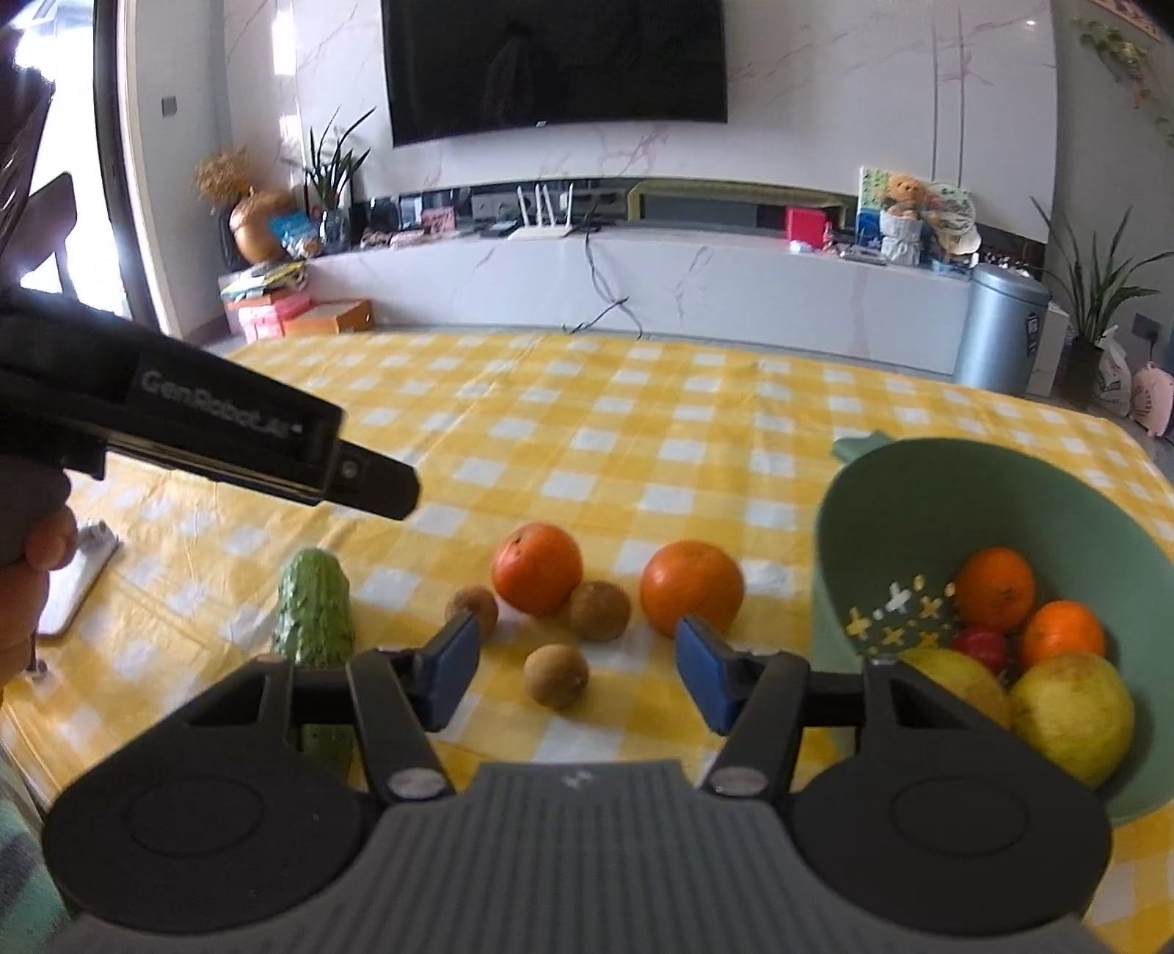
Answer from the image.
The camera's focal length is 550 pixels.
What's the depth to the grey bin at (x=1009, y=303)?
41.9 in
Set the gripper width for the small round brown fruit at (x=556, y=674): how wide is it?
1.1 in
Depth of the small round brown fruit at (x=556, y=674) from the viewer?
8.3 in
